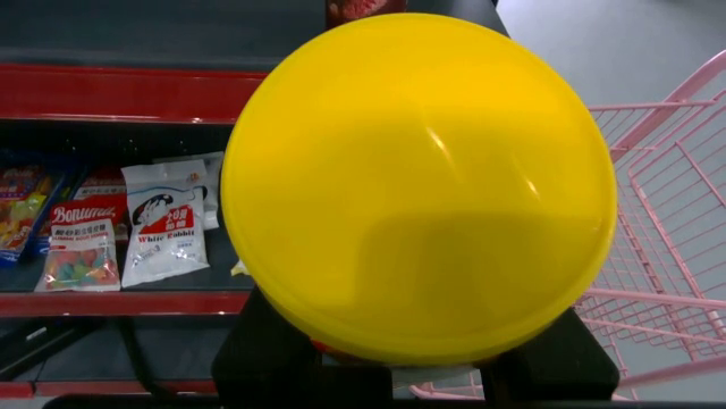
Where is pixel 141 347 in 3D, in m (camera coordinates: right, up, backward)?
(-0.545, -0.351, -0.914)

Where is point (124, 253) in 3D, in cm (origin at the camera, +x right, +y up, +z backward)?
(-39.9, -8.2, -62.1)

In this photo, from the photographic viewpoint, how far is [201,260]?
61.9 centimetres

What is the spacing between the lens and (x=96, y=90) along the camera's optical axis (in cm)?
27.8

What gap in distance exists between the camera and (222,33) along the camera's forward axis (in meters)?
0.306

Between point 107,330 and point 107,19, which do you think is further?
point 107,330

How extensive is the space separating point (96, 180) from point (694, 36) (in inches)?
127.42

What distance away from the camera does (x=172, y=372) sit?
0.889m

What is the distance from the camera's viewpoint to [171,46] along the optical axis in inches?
11.42

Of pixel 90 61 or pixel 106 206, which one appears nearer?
pixel 90 61

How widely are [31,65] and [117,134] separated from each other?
1.596 ft

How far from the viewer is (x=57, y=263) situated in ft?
1.966

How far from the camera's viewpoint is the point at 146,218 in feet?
2.054

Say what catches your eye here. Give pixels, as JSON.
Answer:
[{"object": "pink cart", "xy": [669, 227]}, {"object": "yellow lid", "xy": [420, 181]}]

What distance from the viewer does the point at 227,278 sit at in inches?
24.12

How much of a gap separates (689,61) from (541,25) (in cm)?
86.7

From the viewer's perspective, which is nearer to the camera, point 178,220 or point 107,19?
point 107,19

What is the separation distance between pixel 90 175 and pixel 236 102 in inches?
23.51
